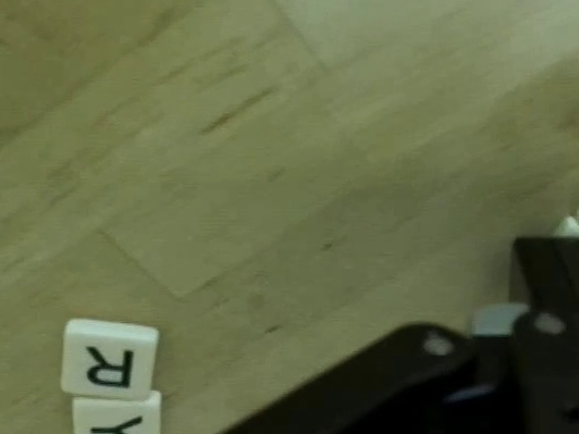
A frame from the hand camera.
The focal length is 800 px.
<question>How far would I have to move to get from point (419, 4) to the wooden tabletop @ (296, 144) in a straight line? Tell me briefly.</question>
<answer>About 3.5 cm, straight-line.</answer>
<question>camera to the wooden tabletop @ (296, 144) distance pls
Tell me briefly.</question>
<answer>Approximately 15.4 cm.</answer>
<question>Looking at this photo, what's the depth of point (529, 232)? Tell me briefly.</question>
<answer>Its depth is about 16.6 cm.</answer>
<question>How far into the scene is point (419, 4), counting from the camera? Tell me briefly.</question>
<answer>Estimated at 13.9 cm.</answer>
<question>Give me the direct distance from point (32, 135) to point (46, 398). Tell me briefly.</question>
<answer>The distance is about 6.7 cm.</answer>
